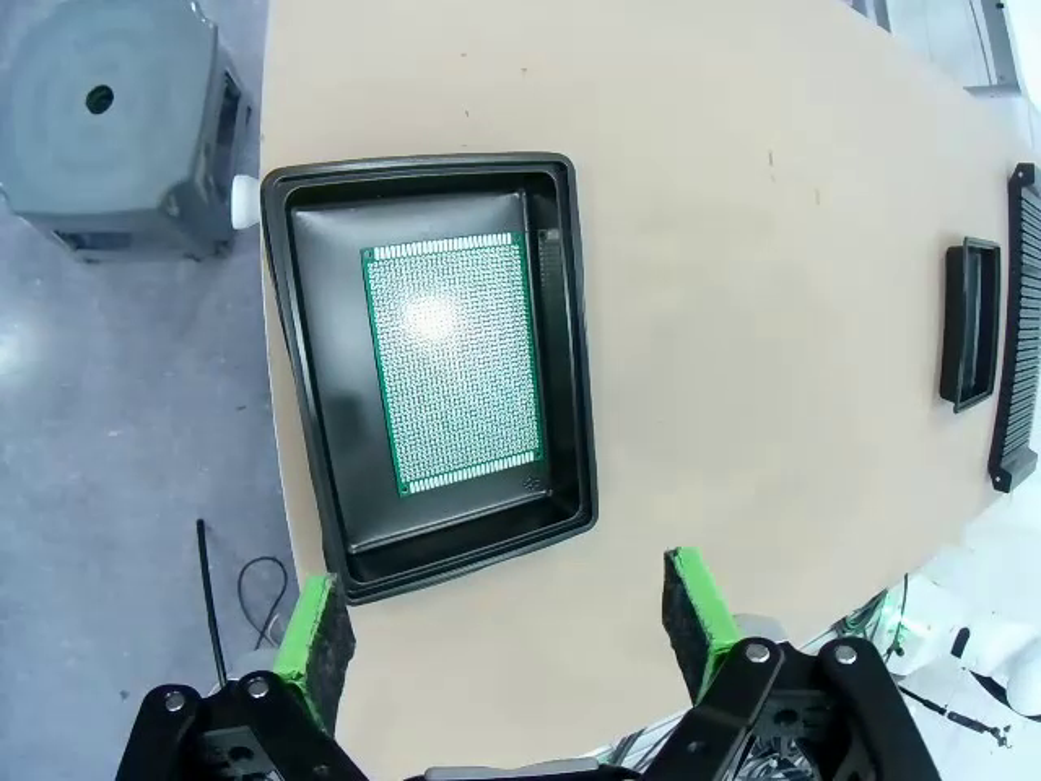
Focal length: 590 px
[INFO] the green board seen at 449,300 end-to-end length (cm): 12.0
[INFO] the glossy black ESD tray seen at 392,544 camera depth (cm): 28.3
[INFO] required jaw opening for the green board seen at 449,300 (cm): 8.0
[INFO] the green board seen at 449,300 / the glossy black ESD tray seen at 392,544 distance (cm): 12.3
